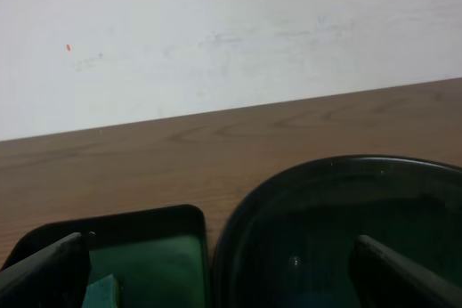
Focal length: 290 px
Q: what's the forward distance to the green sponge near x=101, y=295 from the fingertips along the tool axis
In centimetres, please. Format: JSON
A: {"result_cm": 8}
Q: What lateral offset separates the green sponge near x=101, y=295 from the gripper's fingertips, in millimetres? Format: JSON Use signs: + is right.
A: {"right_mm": -95}
